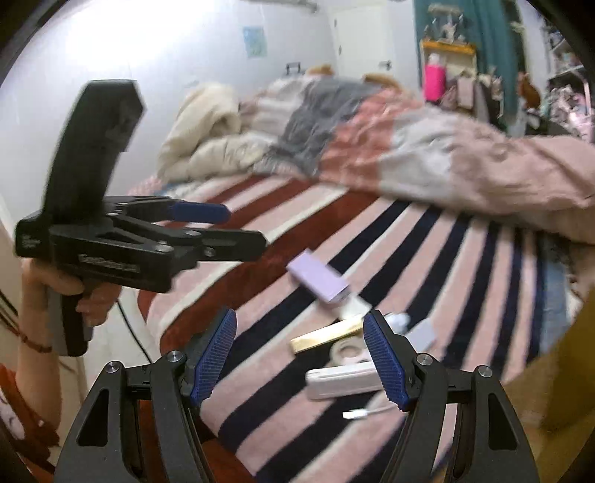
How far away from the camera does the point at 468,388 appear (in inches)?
2.18

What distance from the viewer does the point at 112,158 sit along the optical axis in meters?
0.102

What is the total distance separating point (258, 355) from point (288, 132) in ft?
1.931

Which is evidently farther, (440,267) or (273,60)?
(273,60)

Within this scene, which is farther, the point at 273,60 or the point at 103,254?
the point at 273,60

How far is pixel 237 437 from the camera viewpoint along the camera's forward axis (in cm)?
17.4

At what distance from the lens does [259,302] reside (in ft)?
0.987

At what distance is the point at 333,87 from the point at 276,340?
68.2cm

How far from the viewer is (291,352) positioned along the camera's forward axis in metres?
0.245

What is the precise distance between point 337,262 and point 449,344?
198 millimetres

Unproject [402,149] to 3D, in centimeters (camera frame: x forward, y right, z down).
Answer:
(41.1, 22.3, -21.8)

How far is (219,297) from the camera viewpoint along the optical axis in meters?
0.314

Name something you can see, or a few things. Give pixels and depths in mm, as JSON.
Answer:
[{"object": "white oblong case", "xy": [343, 378], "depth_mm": 189}, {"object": "tape roll", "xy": [347, 351], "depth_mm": 238}]

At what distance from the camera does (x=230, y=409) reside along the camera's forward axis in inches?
7.80

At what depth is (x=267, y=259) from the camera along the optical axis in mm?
361

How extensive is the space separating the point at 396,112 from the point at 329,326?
1.781 feet

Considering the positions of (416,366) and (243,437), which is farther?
(243,437)

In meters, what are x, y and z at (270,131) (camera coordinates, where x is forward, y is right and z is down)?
(0.625, -0.080, -0.371)
